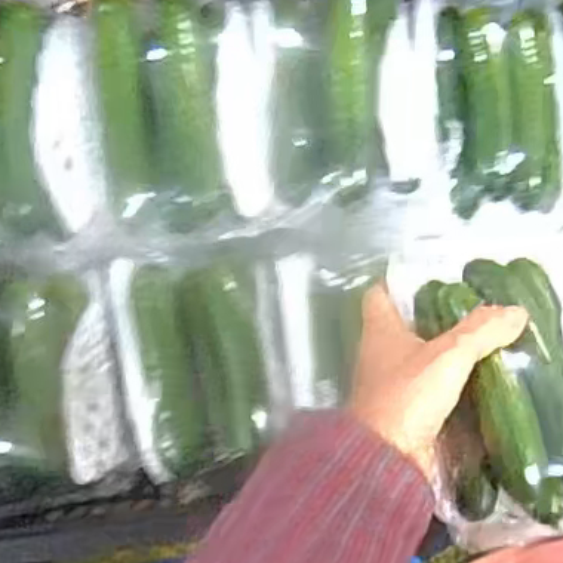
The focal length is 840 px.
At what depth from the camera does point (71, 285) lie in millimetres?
587

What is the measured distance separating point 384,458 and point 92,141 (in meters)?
0.320

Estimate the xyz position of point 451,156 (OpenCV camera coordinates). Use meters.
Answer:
(0.120, -0.088, 0.596)

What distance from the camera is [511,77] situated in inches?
22.78

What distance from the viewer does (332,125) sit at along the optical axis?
56.2 centimetres

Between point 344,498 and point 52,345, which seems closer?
point 344,498

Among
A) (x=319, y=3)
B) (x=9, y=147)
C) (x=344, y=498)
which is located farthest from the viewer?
(x=319, y=3)

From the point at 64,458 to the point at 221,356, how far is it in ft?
0.399

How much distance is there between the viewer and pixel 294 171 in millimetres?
598

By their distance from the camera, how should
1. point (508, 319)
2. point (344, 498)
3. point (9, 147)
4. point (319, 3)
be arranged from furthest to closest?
point (319, 3) > point (9, 147) > point (508, 319) > point (344, 498)

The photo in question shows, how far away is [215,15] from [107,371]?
0.852 feet

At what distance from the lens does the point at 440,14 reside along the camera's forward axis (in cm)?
60.3

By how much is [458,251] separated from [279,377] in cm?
16.5

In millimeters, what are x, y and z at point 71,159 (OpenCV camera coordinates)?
(-138, -80, 574)

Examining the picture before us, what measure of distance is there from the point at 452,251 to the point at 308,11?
200 millimetres

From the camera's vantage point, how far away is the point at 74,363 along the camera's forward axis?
0.566 metres

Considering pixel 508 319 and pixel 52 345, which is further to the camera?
pixel 52 345

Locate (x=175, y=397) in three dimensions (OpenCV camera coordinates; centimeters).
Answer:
(-7.2, 8.0, 57.7)

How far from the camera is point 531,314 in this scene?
46.0cm

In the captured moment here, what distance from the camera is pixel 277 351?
0.589m

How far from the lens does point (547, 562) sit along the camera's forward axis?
1.954 ft

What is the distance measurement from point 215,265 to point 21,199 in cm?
13.3
